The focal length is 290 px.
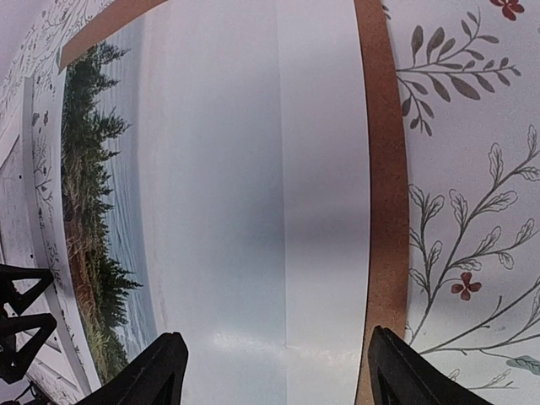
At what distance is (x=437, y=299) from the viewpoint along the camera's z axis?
0.327 ft

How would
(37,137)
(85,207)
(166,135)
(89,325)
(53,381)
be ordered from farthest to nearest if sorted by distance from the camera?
(53,381) → (37,137) → (89,325) → (85,207) → (166,135)

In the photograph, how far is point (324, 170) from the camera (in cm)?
11.8

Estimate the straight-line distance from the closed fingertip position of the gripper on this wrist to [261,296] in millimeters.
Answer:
42

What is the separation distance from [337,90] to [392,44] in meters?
0.032

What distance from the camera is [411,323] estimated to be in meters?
0.105

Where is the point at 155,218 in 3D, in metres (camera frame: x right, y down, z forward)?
(-0.070, 0.010, 0.164)

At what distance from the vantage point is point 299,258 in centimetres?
12.5

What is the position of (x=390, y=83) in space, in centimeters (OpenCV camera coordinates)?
(4.8, -4.7, 10.3)

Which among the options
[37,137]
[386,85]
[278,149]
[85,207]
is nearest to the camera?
[386,85]

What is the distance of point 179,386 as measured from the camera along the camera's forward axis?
3.59 inches

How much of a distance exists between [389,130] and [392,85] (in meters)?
0.019

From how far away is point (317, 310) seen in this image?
0.123 meters

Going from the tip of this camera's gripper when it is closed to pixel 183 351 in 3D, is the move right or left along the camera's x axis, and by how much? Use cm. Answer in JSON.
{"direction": "left", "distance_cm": 3.6}

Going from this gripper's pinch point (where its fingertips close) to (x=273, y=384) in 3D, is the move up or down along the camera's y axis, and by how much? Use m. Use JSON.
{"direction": "down", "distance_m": 0.048}

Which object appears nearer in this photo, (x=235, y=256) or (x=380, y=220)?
(x=380, y=220)

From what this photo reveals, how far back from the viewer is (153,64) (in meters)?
0.160

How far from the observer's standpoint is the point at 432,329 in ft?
0.330

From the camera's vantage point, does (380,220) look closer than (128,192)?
Yes

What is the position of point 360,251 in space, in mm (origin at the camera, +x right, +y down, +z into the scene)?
(37, 21, 113)

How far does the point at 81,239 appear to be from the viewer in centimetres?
21.2

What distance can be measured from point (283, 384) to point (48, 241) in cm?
29.4

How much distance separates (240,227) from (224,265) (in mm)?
23

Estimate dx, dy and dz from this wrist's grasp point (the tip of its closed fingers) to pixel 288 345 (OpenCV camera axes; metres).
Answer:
(0.007, 0.019, 0.037)

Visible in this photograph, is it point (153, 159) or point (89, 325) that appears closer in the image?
point (153, 159)

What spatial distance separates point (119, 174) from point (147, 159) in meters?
0.032
